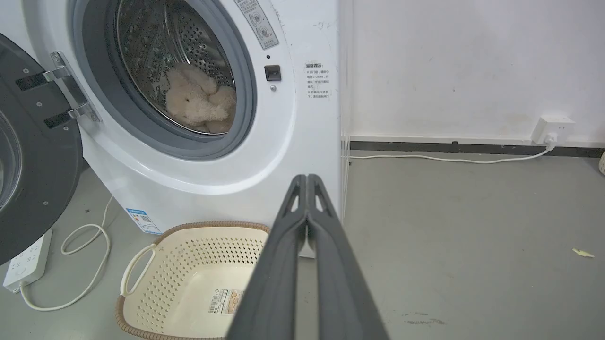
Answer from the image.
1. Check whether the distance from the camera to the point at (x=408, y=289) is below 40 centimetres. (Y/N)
N.
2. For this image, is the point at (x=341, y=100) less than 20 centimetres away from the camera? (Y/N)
N.
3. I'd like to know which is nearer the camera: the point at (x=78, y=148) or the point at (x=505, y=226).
The point at (x=78, y=148).
